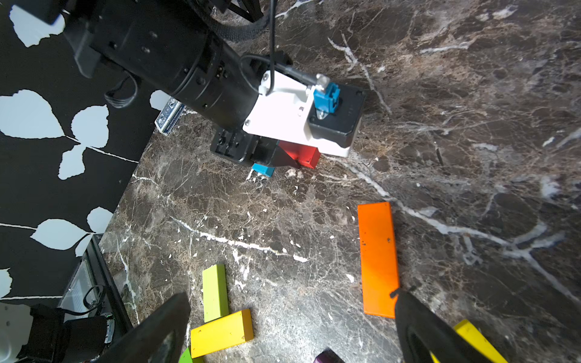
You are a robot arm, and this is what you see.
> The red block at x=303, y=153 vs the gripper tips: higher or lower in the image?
The red block at x=303, y=153 is higher in the image.
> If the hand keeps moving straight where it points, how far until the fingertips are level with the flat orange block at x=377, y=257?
I'd say 7.2 cm.
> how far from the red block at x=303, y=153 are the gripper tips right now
Looks like 17.9 cm.
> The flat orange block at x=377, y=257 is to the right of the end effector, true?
Yes.
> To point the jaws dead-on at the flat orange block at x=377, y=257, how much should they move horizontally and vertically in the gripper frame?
You'd move 7.7 cm to the right and 4.4 cm down.
